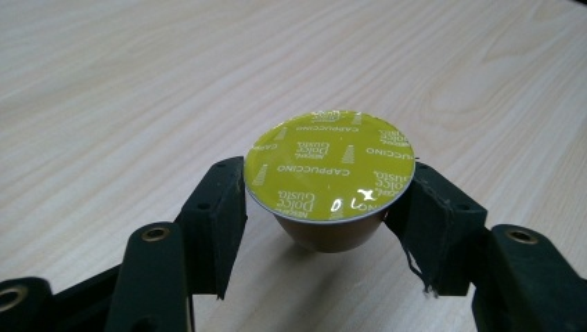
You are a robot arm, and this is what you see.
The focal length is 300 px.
Q: Let me know whether the coffee capsule at x=331, y=177 is farther from the camera than 4cm.
A: Yes.
Q: Tell me how far into the scene the wooden table at x=139, y=83 sits, measured from the camera.
A: Approximately 18.6cm.
Q: Camera distance of the surface at x=236, y=67?
A: Approximately 19.9cm.
Q: please estimate depth for the surface at x=414, y=299
A: Approximately 12.3cm.
Q: Is the surface at x=483, y=266 less than 3cm out from the lens?
A: No.
Q: Compute the depth of the surface at x=25, y=242 in camera coordinates.
A: Approximately 12.9cm.
